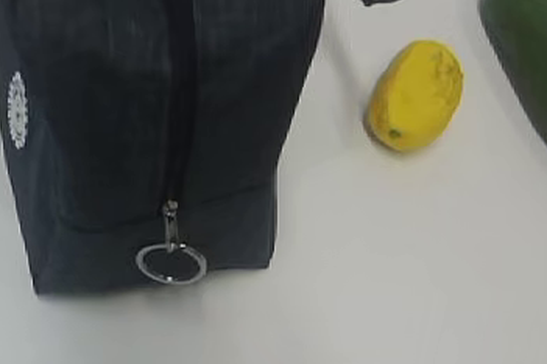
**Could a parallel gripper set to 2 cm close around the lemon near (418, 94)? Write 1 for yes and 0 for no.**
0

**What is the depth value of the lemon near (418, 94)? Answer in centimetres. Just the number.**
46

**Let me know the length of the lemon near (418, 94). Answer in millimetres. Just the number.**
70

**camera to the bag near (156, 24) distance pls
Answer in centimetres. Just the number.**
27

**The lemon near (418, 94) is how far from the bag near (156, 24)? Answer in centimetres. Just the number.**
24

